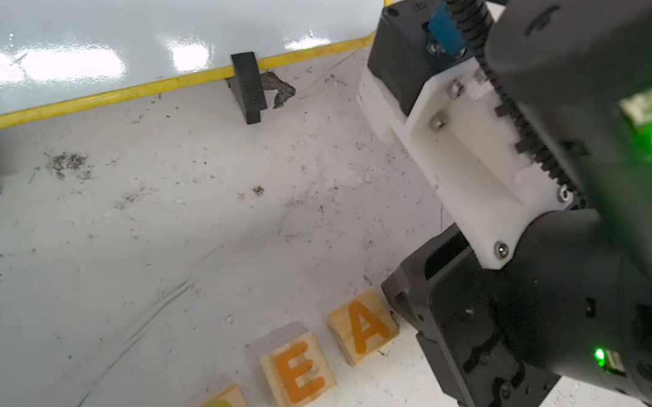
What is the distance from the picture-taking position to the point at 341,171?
275mm

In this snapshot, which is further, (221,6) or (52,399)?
(221,6)

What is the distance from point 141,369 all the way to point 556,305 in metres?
0.195

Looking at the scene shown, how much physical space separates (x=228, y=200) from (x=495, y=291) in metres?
0.169

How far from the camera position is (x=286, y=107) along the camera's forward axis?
28.8cm

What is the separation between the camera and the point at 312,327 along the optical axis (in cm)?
23.4

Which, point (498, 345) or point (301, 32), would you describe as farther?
point (301, 32)

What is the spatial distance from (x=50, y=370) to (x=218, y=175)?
0.389 feet

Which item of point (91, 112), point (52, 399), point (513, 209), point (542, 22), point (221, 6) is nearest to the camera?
point (542, 22)

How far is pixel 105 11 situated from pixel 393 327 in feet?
0.703

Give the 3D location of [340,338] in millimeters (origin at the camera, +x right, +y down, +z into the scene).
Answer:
(9, 68, 220)

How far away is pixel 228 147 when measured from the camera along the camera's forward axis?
10.67 inches

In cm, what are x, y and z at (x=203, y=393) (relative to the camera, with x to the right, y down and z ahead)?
(-5.9, 9.0, 21.7)

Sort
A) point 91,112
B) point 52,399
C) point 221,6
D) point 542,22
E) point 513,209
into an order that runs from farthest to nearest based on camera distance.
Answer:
point 91,112, point 221,6, point 52,399, point 513,209, point 542,22

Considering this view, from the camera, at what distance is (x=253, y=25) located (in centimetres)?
25.5

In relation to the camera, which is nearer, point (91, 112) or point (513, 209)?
point (513, 209)

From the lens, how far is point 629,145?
53 millimetres

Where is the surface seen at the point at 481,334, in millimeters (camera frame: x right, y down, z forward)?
(55, 44, 136)

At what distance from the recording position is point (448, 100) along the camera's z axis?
14.3 cm

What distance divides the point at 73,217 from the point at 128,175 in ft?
0.109

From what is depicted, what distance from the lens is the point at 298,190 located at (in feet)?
0.872

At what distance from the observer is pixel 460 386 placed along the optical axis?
136 mm

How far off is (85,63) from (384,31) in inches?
6.62
